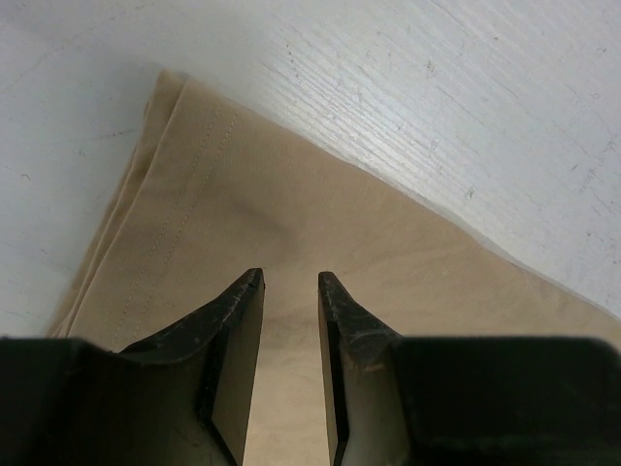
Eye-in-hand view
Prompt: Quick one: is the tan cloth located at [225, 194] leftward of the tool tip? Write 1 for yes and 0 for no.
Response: 1

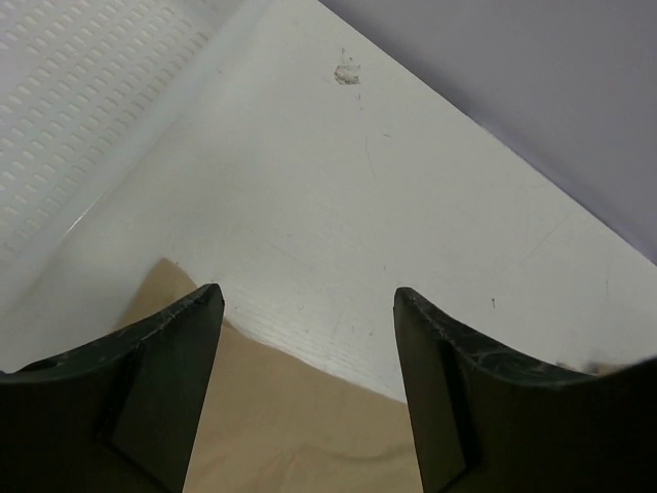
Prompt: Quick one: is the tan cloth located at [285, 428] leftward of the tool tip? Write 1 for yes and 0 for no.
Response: 1

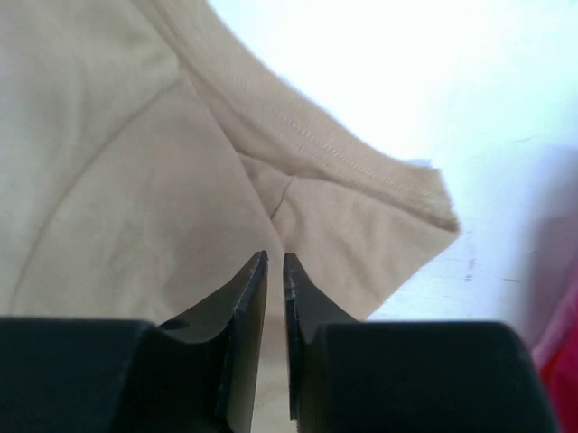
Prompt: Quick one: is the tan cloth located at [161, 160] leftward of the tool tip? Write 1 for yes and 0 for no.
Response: 1

